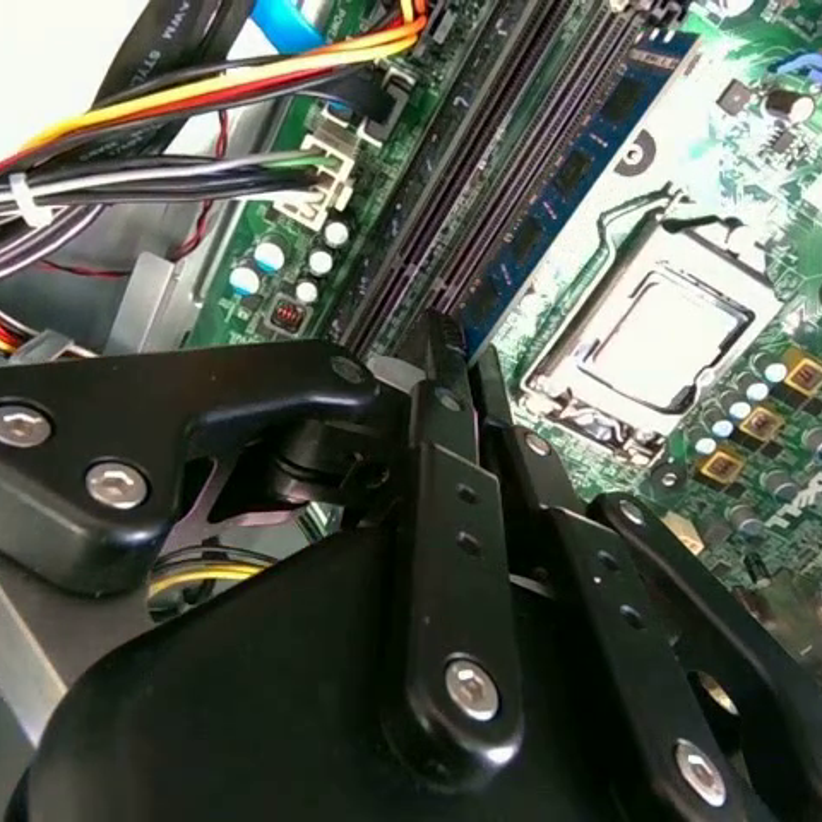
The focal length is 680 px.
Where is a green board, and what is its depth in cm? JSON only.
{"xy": [812, 240], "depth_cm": 18.0}
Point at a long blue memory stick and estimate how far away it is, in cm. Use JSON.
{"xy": [564, 196], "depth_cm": 15.9}
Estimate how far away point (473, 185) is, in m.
0.171
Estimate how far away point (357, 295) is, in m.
0.176
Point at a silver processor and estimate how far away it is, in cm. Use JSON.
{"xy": [658, 343], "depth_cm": 19.0}
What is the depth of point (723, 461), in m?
0.210
